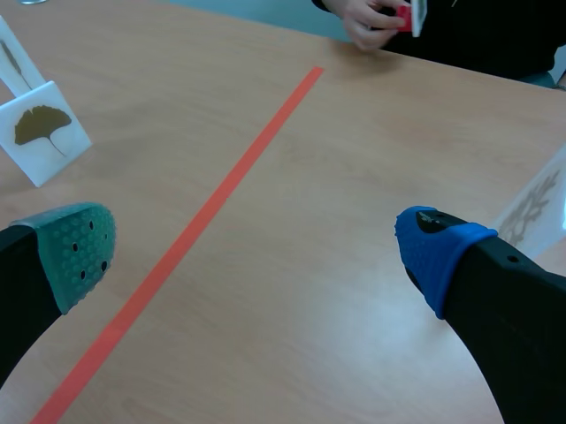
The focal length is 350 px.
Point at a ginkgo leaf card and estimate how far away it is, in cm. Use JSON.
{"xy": [42, 132], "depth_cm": 40.8}
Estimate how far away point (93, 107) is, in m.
0.525
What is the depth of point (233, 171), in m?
0.444
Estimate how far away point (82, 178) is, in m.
0.438
